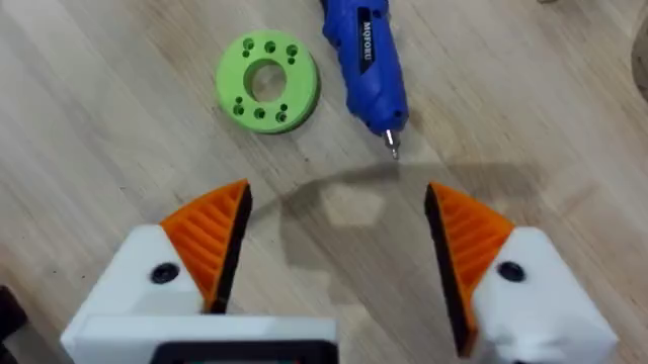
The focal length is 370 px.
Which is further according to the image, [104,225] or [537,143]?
[104,225]

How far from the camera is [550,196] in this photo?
32.2 centimetres

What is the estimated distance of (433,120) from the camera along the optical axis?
0.327 meters

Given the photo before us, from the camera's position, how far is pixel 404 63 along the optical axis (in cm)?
32.7

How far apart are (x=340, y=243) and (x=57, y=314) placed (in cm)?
29.0

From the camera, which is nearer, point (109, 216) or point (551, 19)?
point (551, 19)

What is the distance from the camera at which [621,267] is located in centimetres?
32.0

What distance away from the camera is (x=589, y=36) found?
12.34 inches

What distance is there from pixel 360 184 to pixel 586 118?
20.1cm

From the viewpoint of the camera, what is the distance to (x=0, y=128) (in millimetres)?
360

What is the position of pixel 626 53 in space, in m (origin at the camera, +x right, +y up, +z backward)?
(0.251, 0.104, -0.312)

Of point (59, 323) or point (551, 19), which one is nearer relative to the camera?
point (551, 19)

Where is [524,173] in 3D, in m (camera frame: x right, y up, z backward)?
(0.171, 0.003, -0.323)

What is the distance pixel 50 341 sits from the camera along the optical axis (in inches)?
14.45

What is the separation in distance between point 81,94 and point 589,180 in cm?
46.8

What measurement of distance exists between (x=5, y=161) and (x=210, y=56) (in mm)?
229

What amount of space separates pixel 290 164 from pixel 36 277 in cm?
27.7

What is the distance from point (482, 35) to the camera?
1.051 ft

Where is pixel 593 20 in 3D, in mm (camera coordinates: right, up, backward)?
(224, 132, -313)

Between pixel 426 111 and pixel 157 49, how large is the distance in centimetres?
25.4

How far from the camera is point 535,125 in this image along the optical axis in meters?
0.320
